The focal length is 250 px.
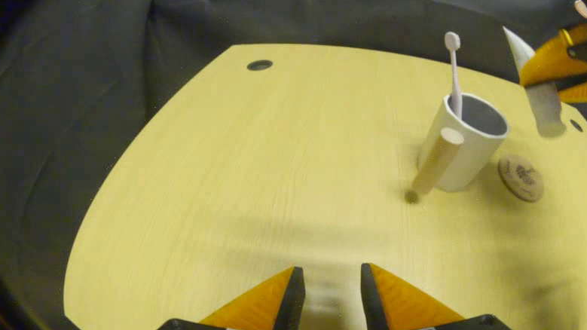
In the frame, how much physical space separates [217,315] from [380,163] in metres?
0.249

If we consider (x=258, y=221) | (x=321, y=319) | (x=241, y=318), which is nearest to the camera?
(x=241, y=318)

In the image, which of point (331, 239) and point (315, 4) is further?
point (315, 4)

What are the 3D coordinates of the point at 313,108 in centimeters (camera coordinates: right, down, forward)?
(3.0, -9.9, 35.9)

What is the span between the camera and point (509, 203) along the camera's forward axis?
0.211 m

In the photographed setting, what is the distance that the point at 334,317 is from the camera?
0.169m

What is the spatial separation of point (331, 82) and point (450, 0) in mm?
484

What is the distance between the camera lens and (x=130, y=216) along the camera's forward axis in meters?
0.254

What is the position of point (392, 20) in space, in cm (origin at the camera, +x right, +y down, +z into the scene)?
(25.1, -44.6, 49.9)

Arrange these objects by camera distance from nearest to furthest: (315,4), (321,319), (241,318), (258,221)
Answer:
(241,318), (321,319), (258,221), (315,4)

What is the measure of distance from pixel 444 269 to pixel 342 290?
104mm

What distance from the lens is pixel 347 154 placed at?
28.8 cm

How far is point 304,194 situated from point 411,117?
216mm

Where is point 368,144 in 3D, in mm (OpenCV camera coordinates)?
(95, -30, 297)

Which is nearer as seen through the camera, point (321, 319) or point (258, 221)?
point (321, 319)

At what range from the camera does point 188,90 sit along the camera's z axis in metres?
0.435

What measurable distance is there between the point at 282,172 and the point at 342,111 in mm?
147

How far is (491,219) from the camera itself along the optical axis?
0.203 m

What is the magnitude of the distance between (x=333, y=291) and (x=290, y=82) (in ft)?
1.251

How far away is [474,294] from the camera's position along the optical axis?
0.153 meters

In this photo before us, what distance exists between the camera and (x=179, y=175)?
0.942 feet

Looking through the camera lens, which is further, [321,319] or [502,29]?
[502,29]

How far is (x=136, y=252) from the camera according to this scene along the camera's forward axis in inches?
8.71
